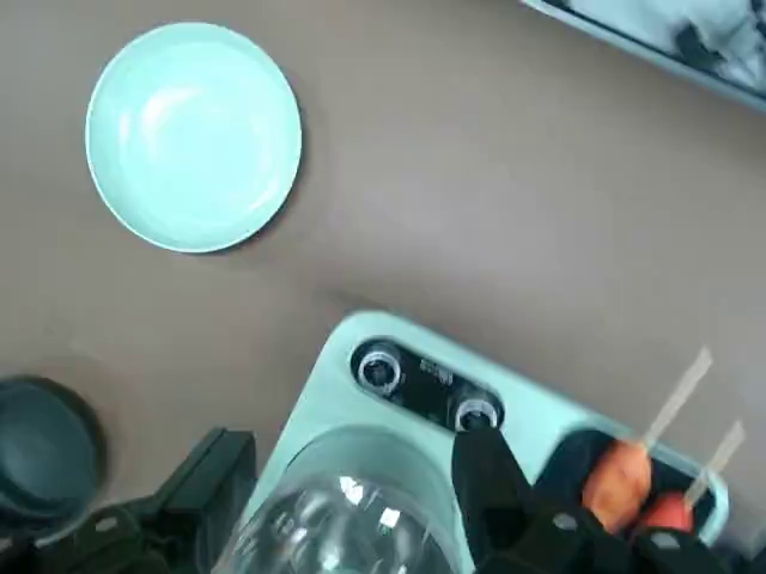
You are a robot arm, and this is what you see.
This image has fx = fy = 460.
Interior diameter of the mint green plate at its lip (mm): 187
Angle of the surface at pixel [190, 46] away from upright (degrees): 66
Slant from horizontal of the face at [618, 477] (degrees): 26
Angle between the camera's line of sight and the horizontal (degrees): 83
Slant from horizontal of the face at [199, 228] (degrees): 23
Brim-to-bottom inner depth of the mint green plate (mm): 16
